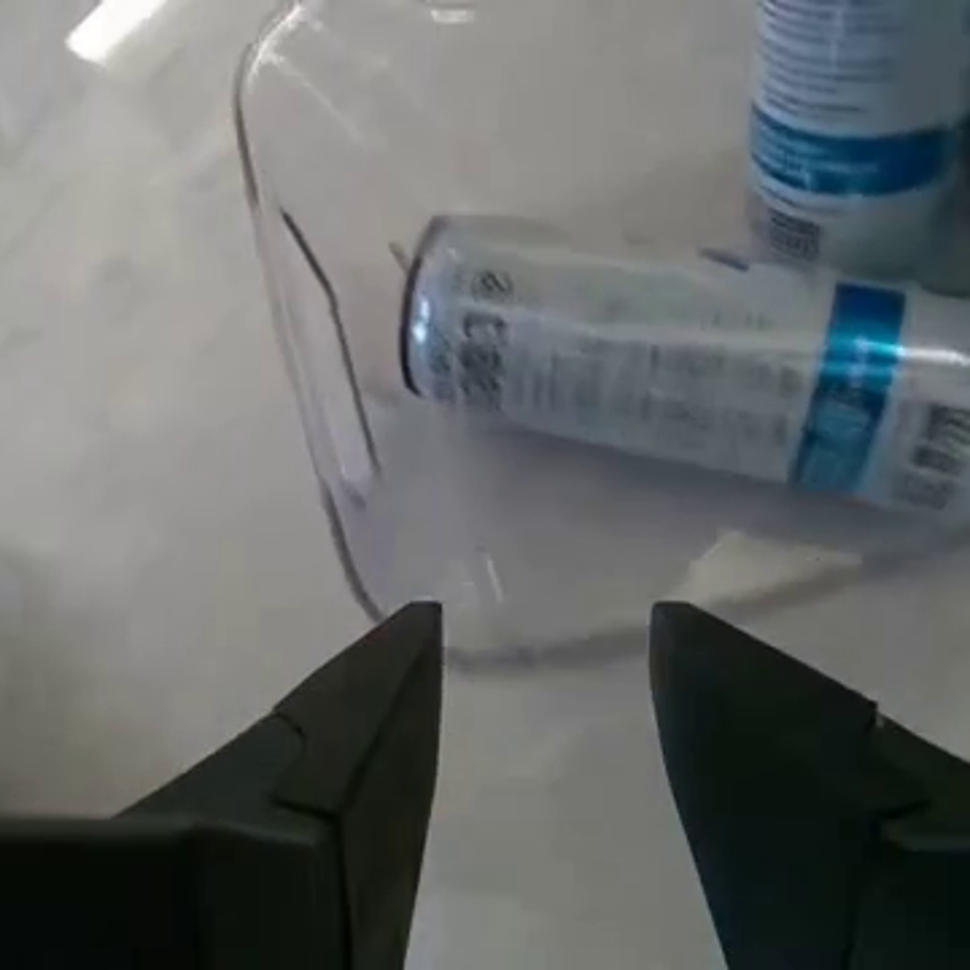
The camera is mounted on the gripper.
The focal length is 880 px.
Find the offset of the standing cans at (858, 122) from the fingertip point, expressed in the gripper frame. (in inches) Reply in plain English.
To get to the standing cans at (858, 122): 3.0 in to the right, 2.7 in up and 4.7 in forward.

